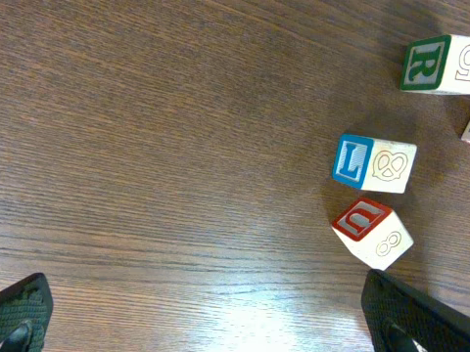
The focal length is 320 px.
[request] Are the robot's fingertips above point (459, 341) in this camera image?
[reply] yes
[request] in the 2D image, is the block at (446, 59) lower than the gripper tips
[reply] no
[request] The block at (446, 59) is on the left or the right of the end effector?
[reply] right
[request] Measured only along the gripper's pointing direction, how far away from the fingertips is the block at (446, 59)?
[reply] 115 millimeters
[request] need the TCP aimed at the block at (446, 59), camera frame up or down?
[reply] up
